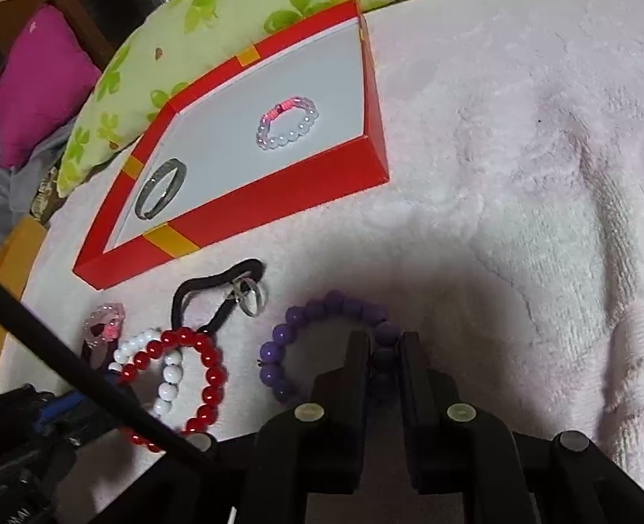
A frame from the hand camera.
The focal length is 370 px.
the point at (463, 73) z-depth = 20.7cm
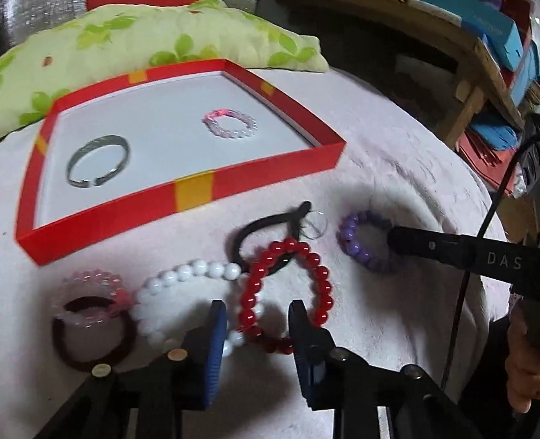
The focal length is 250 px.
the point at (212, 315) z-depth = 10.1cm
